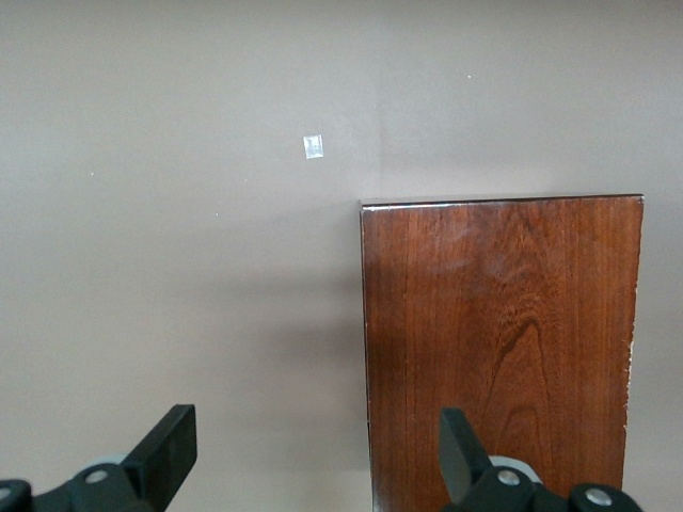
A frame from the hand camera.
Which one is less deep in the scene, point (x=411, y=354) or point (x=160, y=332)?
point (x=411, y=354)
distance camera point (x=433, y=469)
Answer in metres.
approx. 0.416 m
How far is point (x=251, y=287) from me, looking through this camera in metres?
approx. 0.601 m
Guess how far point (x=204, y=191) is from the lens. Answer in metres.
approx. 0.579 m
